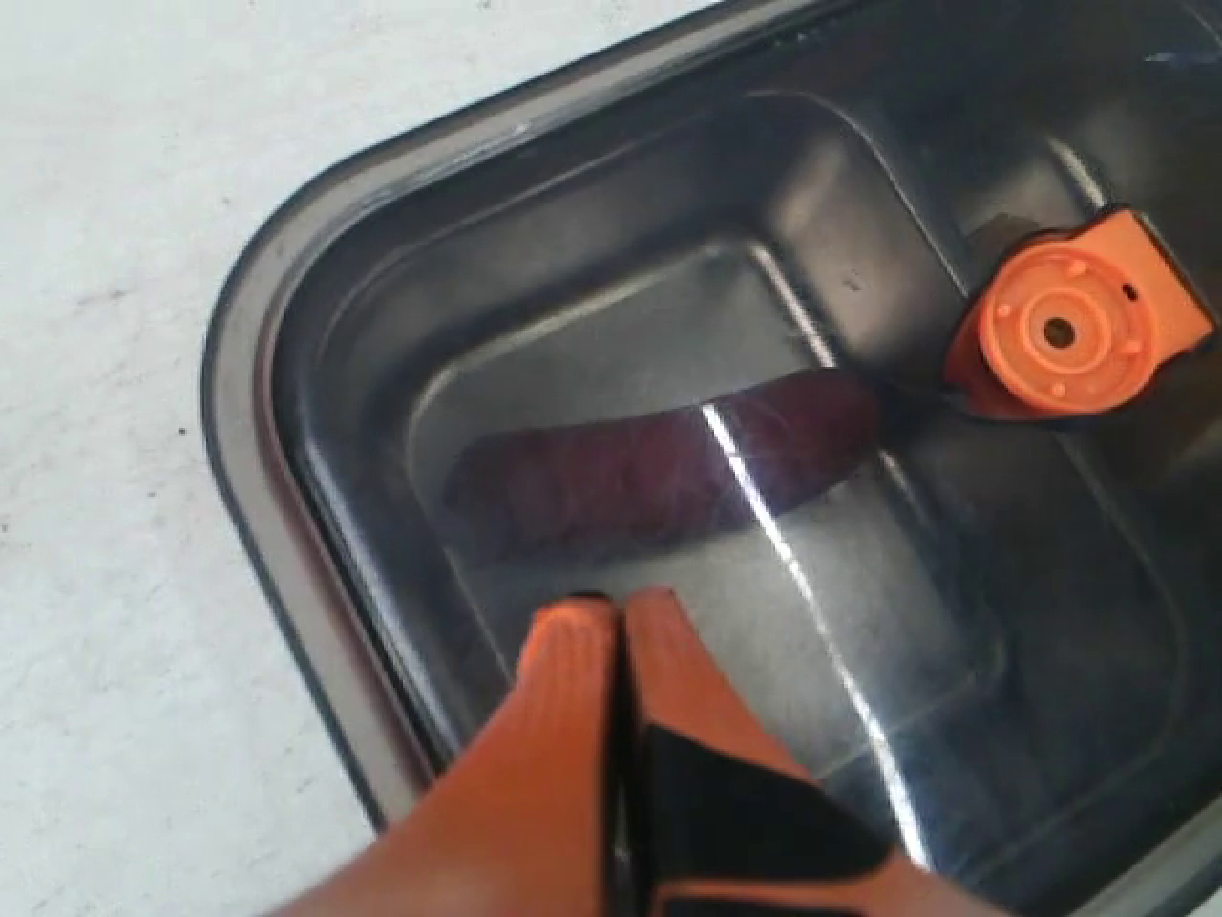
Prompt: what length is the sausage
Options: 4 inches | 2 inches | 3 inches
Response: 4 inches

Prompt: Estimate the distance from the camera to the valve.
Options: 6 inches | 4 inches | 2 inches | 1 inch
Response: 6 inches

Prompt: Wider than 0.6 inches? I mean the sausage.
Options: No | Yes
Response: Yes

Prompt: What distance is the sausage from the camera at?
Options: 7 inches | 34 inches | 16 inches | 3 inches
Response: 7 inches

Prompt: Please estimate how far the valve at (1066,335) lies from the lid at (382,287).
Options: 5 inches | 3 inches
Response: 5 inches

